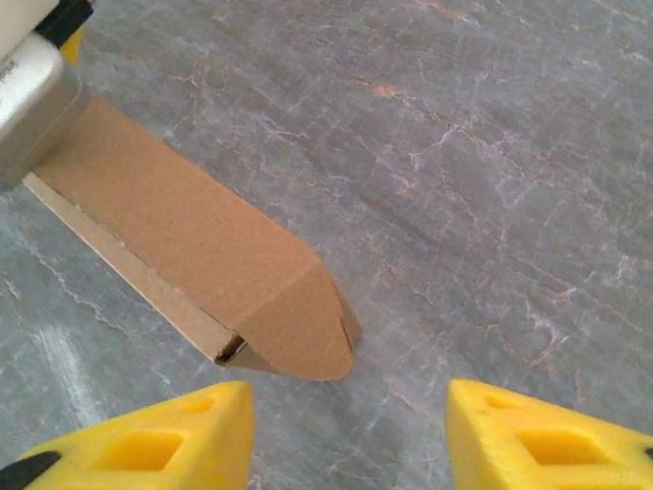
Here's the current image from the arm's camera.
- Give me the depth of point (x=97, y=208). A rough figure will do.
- 0.13 m
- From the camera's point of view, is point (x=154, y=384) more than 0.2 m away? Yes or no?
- Yes
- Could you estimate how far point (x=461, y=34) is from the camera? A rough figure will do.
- 0.37 m
